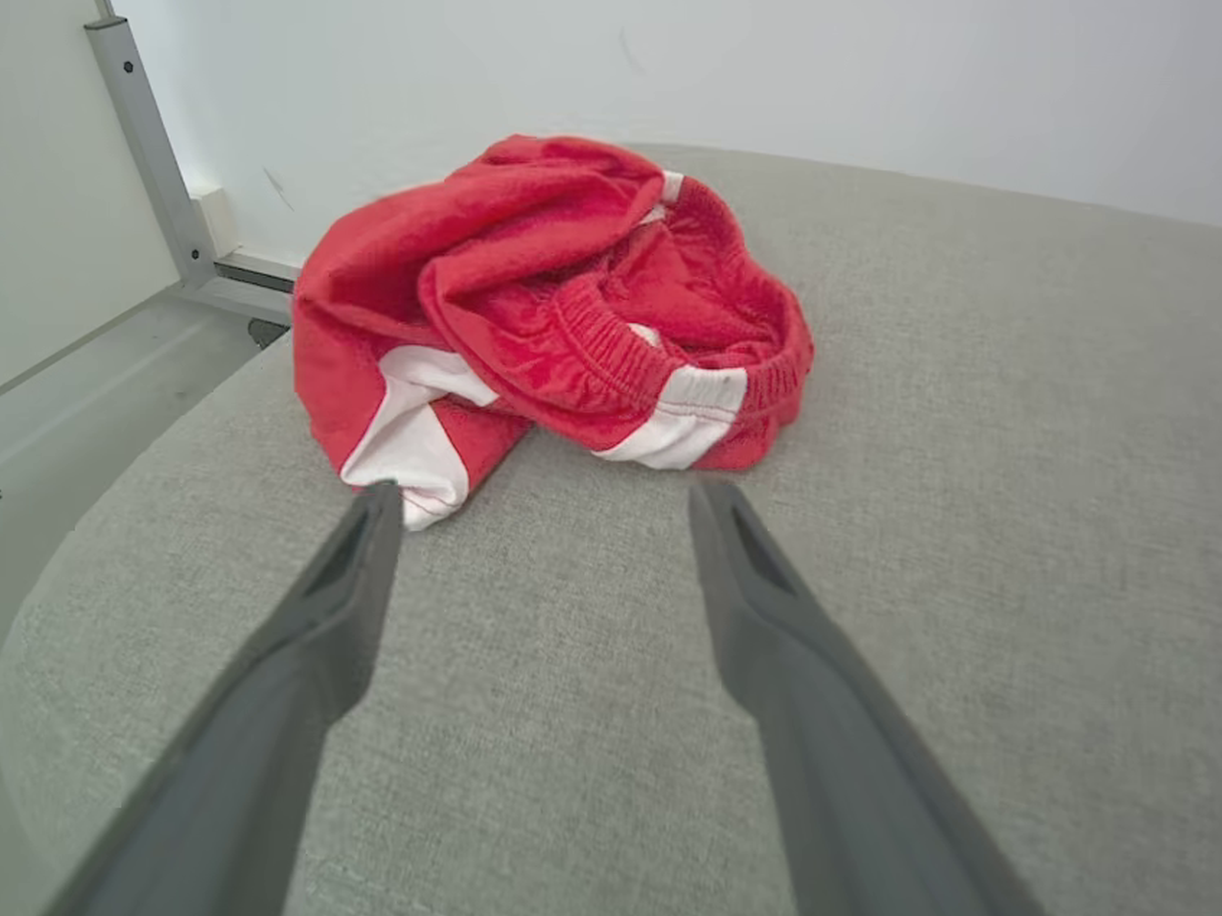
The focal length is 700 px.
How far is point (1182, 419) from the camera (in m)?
0.237
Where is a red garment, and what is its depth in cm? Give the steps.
Position in the image: (540, 293)
Edges: (296, 364), (771, 276)
Size in the image = sqrt((771 - 296)**2 + (364 - 276)**2) = 483 px
Actual size ~ 17.9 cm
Depth = focal length * actual size / size in the image = 700 * 17.9 / 483 = 25.9 cm
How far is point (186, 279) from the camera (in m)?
0.879
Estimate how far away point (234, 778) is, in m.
0.064
